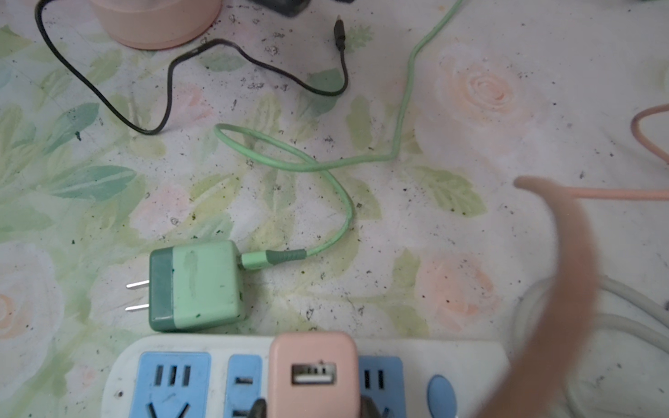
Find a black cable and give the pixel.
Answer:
(169,86)

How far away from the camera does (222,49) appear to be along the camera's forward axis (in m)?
0.251

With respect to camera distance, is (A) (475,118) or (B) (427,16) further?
(B) (427,16)

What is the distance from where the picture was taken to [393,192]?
0.211m

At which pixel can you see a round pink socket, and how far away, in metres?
(156, 11), 0.224 metres

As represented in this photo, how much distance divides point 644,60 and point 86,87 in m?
0.442

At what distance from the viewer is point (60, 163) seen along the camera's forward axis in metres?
0.200

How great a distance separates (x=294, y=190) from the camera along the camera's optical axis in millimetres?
205

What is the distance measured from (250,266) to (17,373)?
0.139 meters

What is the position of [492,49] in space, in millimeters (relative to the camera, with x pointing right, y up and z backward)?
(128, 120, -273)

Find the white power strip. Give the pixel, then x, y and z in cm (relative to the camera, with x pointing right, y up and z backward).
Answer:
[475,378], at (6.6, -7.5, -14.1)

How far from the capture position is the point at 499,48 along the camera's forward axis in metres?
0.275

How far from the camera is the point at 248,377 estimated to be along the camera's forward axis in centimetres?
13.2

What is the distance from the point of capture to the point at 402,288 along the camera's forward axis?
7.26 inches

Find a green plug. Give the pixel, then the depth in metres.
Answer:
(198, 286), 0.150 metres

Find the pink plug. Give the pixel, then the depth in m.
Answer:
[313, 387], 0.079 m

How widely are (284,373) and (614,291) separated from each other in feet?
0.704

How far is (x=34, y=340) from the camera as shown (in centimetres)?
15.4

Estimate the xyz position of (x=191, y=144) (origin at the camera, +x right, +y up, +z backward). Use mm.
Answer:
(-102, 41, -214)

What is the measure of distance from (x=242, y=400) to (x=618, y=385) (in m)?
0.205

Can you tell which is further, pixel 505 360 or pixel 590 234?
pixel 590 234

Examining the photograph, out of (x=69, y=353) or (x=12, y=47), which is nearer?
(x=69, y=353)
